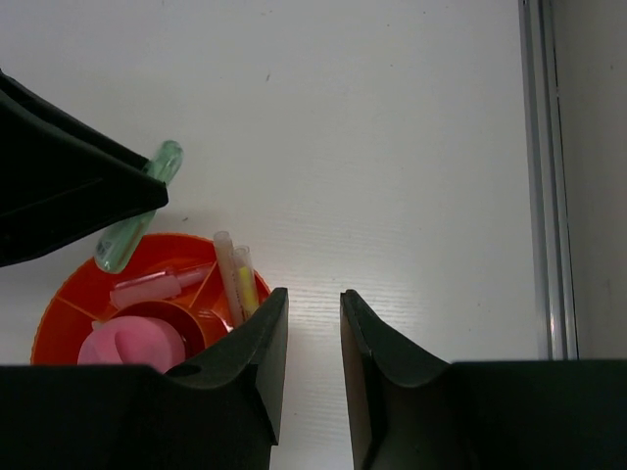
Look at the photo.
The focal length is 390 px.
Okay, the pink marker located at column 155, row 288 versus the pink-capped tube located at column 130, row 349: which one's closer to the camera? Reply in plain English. The pink marker located at column 155, row 288 and the pink-capped tube located at column 130, row 349 differ in depth, and the closer of them is the pink-capped tube.
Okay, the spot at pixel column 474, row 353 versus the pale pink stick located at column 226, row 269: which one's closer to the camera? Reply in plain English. The spot at pixel column 474, row 353 and the pale pink stick located at column 226, row 269 differ in depth, and the closer of them is the pale pink stick located at column 226, row 269.
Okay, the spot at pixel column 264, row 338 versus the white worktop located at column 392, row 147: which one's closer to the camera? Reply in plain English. The spot at pixel column 264, row 338 and the white worktop located at column 392, row 147 differ in depth, and the closer of them is the spot at pixel column 264, row 338.
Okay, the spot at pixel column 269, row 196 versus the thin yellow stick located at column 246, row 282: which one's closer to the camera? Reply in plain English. The spot at pixel column 269, row 196 and the thin yellow stick located at column 246, row 282 differ in depth, and the closer of them is the thin yellow stick located at column 246, row 282.
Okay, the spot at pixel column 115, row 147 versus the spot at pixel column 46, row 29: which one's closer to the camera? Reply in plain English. The spot at pixel column 115, row 147 and the spot at pixel column 46, row 29 differ in depth, and the closer of them is the spot at pixel column 115, row 147.
